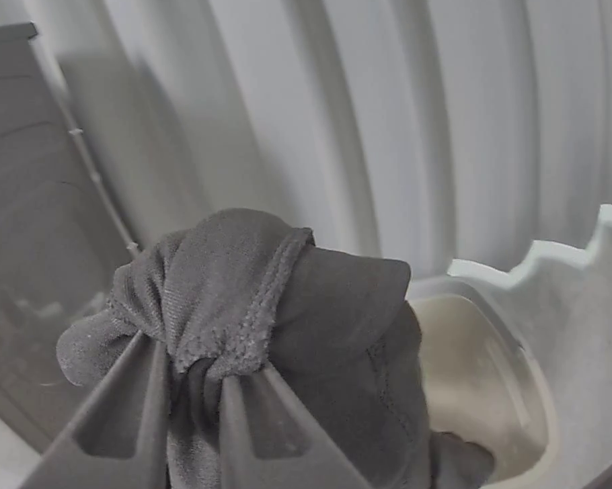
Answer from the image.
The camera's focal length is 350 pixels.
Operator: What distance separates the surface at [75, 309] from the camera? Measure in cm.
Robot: 47.7
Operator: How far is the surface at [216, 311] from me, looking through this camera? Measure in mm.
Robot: 86
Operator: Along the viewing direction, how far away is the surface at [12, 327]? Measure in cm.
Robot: 35.7
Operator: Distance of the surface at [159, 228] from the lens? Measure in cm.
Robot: 77.9
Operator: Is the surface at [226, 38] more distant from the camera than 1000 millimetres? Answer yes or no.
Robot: no
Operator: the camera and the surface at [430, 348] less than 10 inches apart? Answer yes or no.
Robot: no
